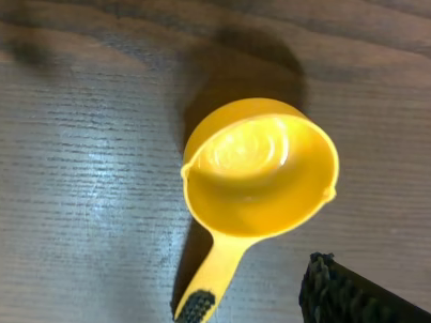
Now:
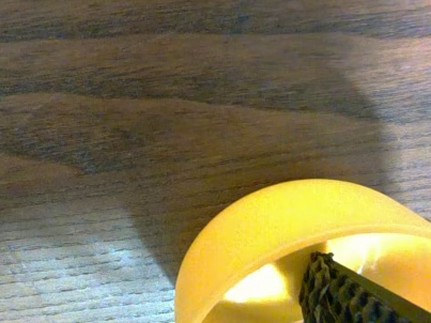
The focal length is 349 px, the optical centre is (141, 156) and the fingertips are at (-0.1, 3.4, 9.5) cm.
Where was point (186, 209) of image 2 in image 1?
[198, 103]
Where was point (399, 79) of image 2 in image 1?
[317, 55]
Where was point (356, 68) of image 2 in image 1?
[298, 44]
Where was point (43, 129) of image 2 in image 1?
[136, 39]
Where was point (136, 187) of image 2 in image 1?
[175, 84]
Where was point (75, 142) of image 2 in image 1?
[151, 50]
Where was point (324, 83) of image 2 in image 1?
[281, 49]
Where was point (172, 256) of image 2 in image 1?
[184, 130]
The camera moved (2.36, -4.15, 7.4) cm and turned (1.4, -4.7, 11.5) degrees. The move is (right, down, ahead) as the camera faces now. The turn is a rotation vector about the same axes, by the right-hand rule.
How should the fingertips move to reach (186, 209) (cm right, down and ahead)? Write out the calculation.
Same point in image 1: (198, 103)
Lens distortion: small
Corrected for the turn = (198, 103) rotated by (-1.4, 4.7, -11.5) degrees = (216, 98)
Shift in y = 98 − 209 = -111 px
Pixels from centre = 98 − 156 = -58 px
Depth = (focal length × move down − pixels from centre × move ahead) / shift = (349 × (-4.15) − (-58) × 7.4) / (-111) = (-1448.35 − (-429.2)) / (-111) = -1019.15 / (-111) = 9.2 cm
Right of the camera = (x − centre x) × depth / focal length = (186 − 141) × 9.2 / 349 = 1.2 cm
Down from the camera = (y − centre y) × depth / focal length = (209 − 156) × 9.2 / 349 = 1.4 cm
Offset = (right, down, depth) − fingertips = (1.2, 1.4, 9.2) − (-0.1, 3.4, 9.5) = (1.3, -2.0, -0.3) cm
Between the fingers? no
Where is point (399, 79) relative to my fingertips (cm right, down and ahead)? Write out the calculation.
Same point in image 1: (317, 55)
Lens distortion: small
Corrected for the turn = (317, 55) rotated by (-1.4, 4.7, -11.5) degrees = (329, 23)
Shift in x = 329 − 399 = -70 px
Pixels from centre = 329 − 141 = 188 px
Depth = (focal length × move right − pixels from centre × move ahead) / shift = (349 × 2.36 − 188 × 7.4) / (-70) = (823.64 − 1391.2) / (-70) = -567.56 / (-70) = 8.1 cm
Right of the camera = (x − centre x) × depth / focal length = (399 − 141) × 8.1 / 349 = 6.0 cm
Down from the camera = (y − centre y) × depth / focal length = (79 − 156) × 8.1 / 349 = -1.8 cm
Offset = (right, down, depth) − fingertips = (6.0, -1.8, 8.1) − (-0.1, 3.4, 9.5) = (6.1, -5.2, -1.4) cm
Between the fingers? no
